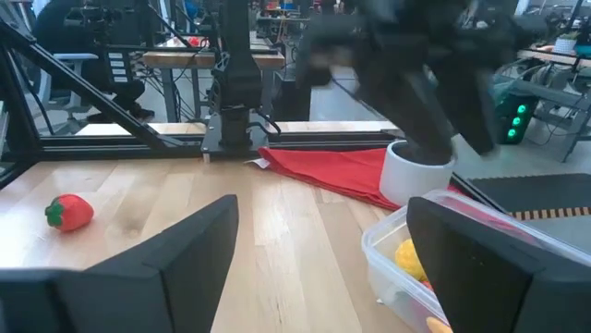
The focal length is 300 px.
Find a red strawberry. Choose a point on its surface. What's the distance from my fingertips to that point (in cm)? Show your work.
Where the fingertips would meet: pixel (323, 214), depth: about 10.9 cm
Red strawberry: pixel (68, 212), depth: about 35.9 cm
Ahead = object depth - fingertip depth = 35.9 - 10.9 = 25.0 cm
Right of the fingertips: about -28.4 cm
Down from the fingertips: about 4.1 cm
Total distance = sqrt(ahead^2 + right^2 + down^2) = sqrt(25.0^2 + (-28.4)^2 + 4.1^2) = 38.1 cm
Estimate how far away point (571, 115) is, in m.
2.67
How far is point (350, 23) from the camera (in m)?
0.18
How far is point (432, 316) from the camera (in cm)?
25.0
